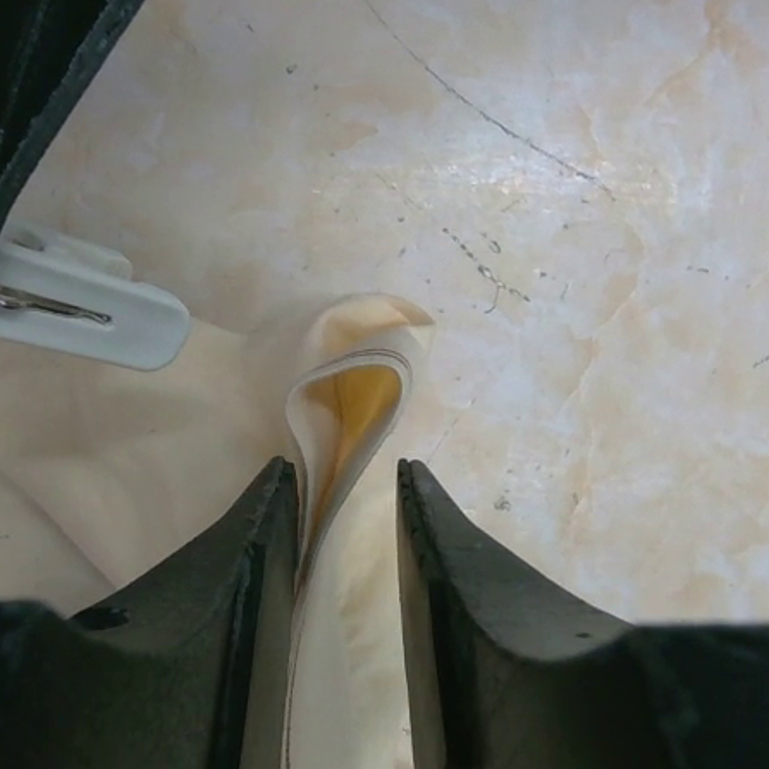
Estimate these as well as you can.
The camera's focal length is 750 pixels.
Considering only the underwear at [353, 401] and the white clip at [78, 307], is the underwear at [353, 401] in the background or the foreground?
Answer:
The background.
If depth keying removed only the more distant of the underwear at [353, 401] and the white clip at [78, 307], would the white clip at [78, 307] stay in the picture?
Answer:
Yes.
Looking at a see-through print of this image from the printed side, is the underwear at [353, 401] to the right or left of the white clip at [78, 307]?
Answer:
Right.
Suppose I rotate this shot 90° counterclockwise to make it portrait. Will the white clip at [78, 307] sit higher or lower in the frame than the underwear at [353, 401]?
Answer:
Lower.
